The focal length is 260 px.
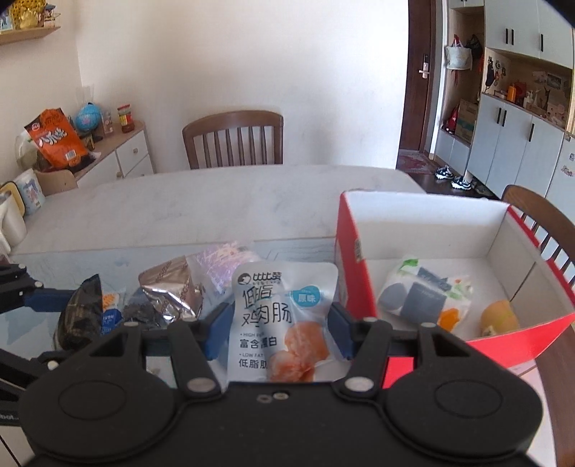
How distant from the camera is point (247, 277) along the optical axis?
16.3 cm

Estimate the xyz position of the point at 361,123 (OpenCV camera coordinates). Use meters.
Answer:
(0.390, -0.594, 1.166)

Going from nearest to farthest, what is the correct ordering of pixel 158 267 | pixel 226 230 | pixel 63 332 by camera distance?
pixel 63 332 → pixel 158 267 → pixel 226 230

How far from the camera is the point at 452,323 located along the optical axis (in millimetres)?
241

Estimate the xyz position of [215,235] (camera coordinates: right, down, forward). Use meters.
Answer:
(-0.109, -0.017, 0.436)

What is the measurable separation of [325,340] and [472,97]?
9.876 ft

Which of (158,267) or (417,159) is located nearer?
(158,267)

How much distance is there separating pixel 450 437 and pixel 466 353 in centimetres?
3.9

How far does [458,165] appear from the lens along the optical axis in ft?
7.265

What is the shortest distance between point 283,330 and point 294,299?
0.065 feet

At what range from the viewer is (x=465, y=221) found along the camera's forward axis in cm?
32.3

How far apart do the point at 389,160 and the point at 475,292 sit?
1139 mm

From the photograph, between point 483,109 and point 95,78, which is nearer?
point 95,78

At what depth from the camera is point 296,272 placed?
0.514 ft

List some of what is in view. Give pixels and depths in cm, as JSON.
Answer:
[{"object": "silver-brown bag", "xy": [169, 287], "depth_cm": 27.9}, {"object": "marble table", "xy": [201, 205], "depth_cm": 51.4}, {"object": "purple-white packet", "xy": [219, 262], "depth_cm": 32.8}, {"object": "white-green packet", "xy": [424, 295], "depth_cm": 26.4}, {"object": "small blue packet", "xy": [111, 316], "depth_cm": 28.8}, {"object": "sideboard", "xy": [119, 151], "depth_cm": 91.8}]

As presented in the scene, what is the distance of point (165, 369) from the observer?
0.827 feet

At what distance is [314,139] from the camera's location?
4.016ft

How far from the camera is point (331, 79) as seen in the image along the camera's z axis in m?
1.032
